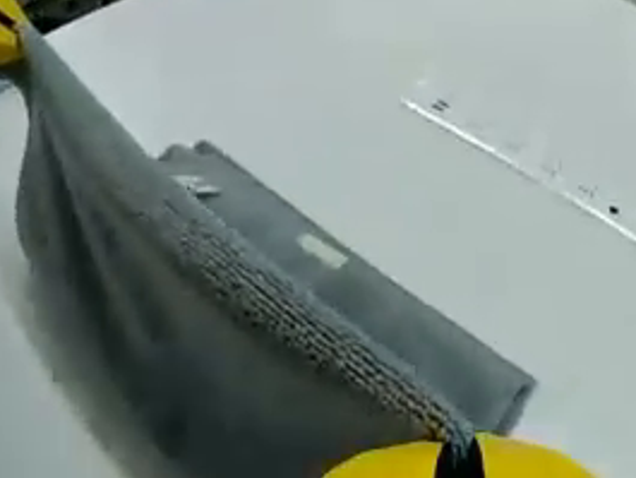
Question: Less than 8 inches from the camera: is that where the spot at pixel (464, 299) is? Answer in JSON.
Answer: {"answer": false}

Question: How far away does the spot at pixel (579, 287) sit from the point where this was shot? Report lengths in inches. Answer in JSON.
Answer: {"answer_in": 13.6}

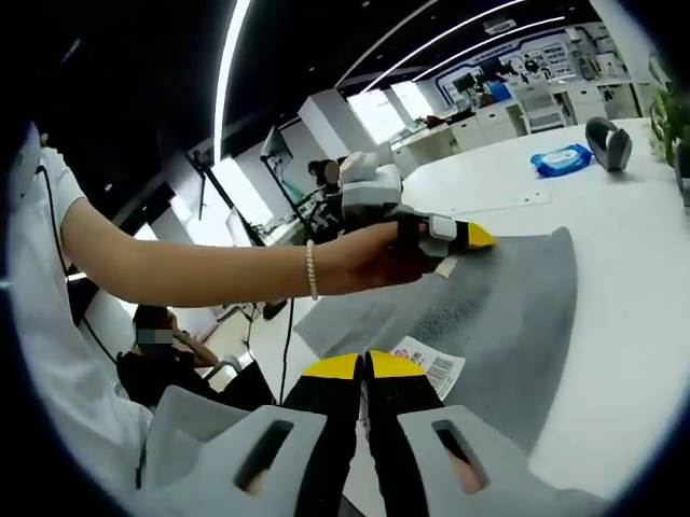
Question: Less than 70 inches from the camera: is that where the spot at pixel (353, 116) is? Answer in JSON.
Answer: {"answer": false}

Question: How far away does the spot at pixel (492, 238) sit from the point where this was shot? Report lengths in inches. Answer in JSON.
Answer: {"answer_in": 9.2}

